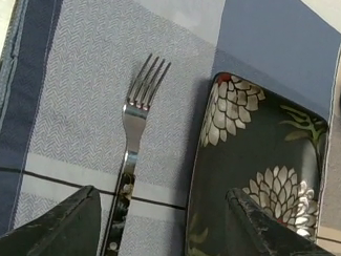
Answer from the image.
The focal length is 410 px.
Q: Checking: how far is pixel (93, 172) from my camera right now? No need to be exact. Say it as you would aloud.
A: thirty-two centimetres
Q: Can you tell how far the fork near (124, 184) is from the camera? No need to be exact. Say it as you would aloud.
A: thirty-three centimetres
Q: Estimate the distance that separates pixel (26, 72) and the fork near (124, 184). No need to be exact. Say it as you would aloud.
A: eleven centimetres
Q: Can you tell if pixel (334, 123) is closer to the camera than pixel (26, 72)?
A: no
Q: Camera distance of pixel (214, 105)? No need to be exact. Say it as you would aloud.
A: thirty-eight centimetres
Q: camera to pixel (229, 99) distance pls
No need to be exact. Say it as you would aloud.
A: forty centimetres
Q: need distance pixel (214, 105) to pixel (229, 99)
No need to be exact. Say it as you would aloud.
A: two centimetres
